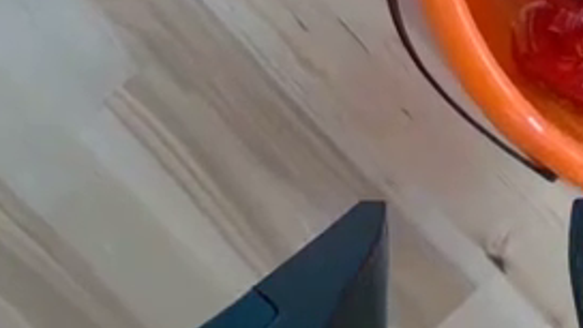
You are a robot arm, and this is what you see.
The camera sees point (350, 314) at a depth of 7.6 centimeters.
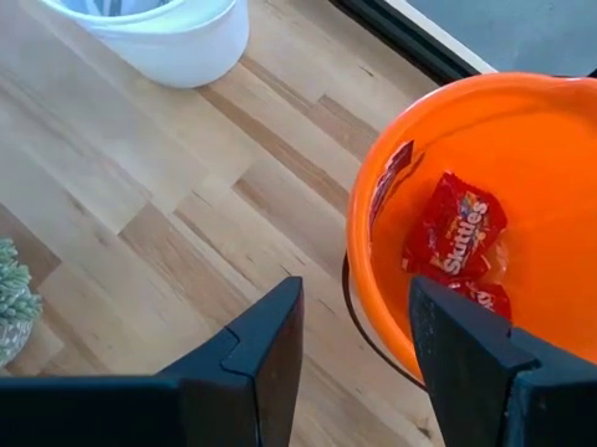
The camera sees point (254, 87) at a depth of 35.2 centimeters.
